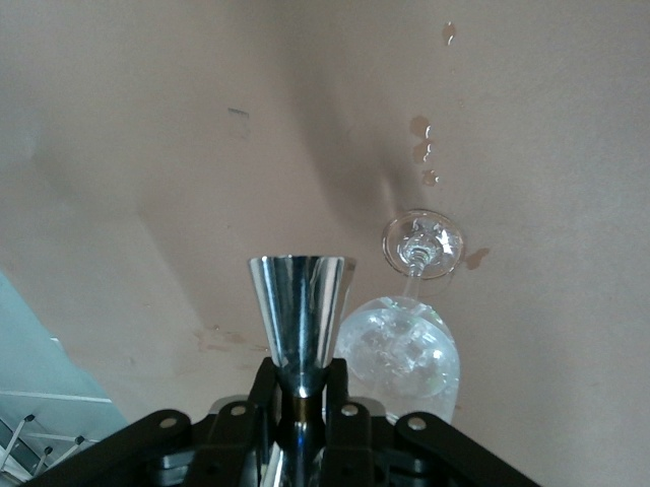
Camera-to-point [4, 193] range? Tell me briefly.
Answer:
From the lens, point [4, 193] is about 0.493 m away.
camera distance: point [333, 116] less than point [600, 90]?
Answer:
no
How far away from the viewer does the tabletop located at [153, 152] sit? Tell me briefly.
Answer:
The camera sees the tabletop located at [153, 152] at a depth of 0.384 m.
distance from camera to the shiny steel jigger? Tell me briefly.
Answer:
The range from the camera to the shiny steel jigger is 0.130 m.
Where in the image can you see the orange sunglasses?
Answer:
The camera can't see the orange sunglasses from here.
